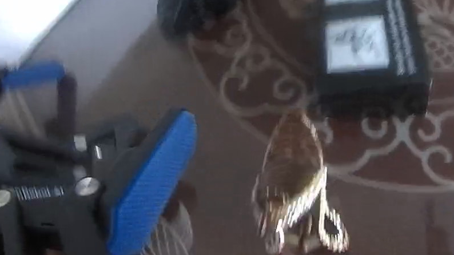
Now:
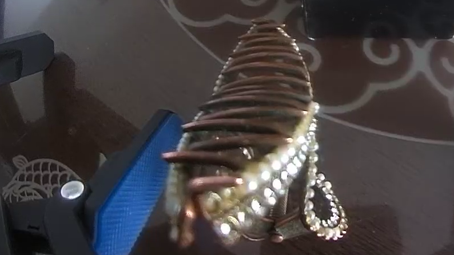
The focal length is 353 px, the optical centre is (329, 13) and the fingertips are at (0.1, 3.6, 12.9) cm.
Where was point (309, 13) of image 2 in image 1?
[322, 106]
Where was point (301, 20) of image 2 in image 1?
[319, 107]
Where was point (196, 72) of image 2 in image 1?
[249, 151]
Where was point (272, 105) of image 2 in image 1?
[298, 171]
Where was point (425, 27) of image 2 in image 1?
[406, 108]
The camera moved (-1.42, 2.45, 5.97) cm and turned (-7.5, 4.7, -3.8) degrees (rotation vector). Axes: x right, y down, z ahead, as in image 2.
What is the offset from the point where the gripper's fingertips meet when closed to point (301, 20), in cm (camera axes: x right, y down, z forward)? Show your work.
Same point in image 1: (319, 107)
Lens distortion: too large to triangulate
Depth by eye ≈ 14.3 cm
Right of the camera = (x − centre x) × depth ÷ focal length = (301 − 329) × 14.3 ÷ 353 = -1.1 cm
Down from the camera = (y − centre y) × depth ÷ focal length = (20 − 13) × 14.3 ÷ 353 = 0.3 cm
Offset = (right, down, depth) − fingertips = (-1.1, 0.3, 14.3) − (0.1, 3.6, 12.9) = (-1.2, -3.3, 1.4) cm
Would closing now pinch that exact spot? no
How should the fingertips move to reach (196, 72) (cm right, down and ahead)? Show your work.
Same point in image 1: (249, 151)
Lens distortion: too large to triangulate
Depth by eye ≈ 12.9 cm
Right of the camera ≈ -5.2 cm
Down from the camera ≈ 2.3 cm
Offset = (right, down, depth) − fingertips = (-5.2, 2.3, 12.9) − (0.1, 3.6, 12.9) = (-5.3, -1.3, 0.0) cm
Would closing now pinch that exact spot? no
